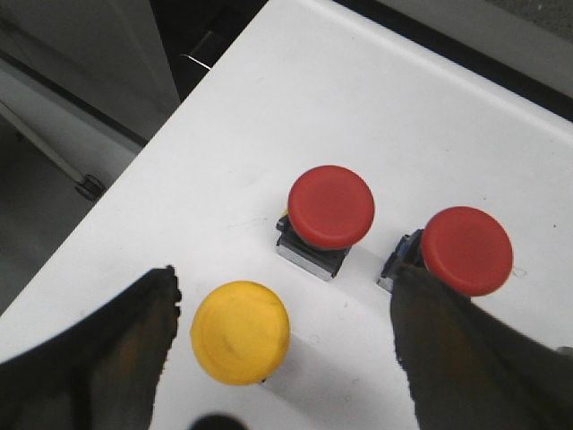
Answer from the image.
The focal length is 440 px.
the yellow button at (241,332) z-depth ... 16.9 cm
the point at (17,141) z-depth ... 107.0 cm
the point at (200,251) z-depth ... 25.4 cm
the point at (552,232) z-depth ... 27.1 cm
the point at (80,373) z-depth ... 6.9 cm
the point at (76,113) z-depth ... 110.6 cm
